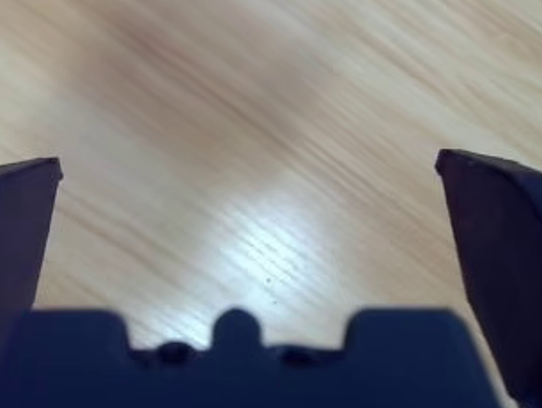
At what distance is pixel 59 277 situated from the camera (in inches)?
9.60

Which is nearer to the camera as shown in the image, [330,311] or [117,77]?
[117,77]

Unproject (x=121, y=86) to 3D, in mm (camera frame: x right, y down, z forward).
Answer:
(-70, -55, 239)

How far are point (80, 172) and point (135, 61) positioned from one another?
0.06 m

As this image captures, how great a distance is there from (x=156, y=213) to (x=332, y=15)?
12.6 centimetres

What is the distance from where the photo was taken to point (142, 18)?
0.24 meters

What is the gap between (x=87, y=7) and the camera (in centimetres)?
23.3

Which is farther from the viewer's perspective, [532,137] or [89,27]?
[532,137]

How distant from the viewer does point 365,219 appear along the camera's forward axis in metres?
0.26

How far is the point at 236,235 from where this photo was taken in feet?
0.83

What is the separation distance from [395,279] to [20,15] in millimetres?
217

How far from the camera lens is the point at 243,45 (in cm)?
24.5

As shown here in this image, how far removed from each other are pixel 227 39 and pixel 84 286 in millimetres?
135

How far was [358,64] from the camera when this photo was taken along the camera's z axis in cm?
25.3

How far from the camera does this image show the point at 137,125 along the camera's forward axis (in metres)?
0.24

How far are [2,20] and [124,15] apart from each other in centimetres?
5.5

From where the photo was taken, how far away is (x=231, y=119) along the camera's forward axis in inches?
9.75

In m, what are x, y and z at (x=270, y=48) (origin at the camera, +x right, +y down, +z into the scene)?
(0.000, -0.073, 0.247)

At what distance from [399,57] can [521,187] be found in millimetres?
176

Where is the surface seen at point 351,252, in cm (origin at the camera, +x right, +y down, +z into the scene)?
(3.9, 2.4, 26.2)
